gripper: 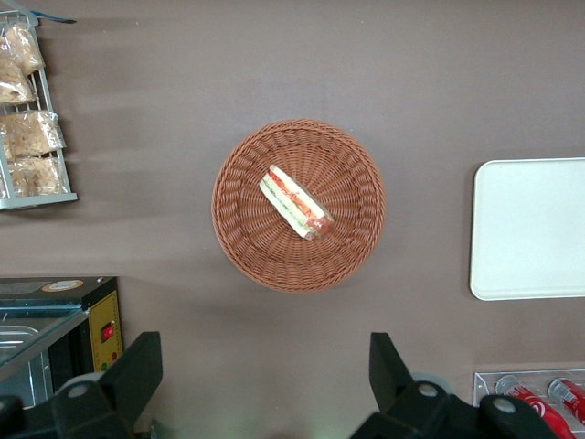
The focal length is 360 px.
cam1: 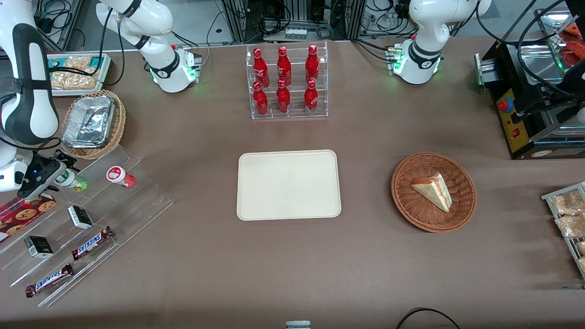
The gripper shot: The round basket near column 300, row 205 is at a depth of 55 centimeters.
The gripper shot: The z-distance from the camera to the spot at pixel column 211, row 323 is 66 centimeters.
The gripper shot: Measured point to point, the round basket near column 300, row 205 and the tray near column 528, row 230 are 42 centimeters apart.
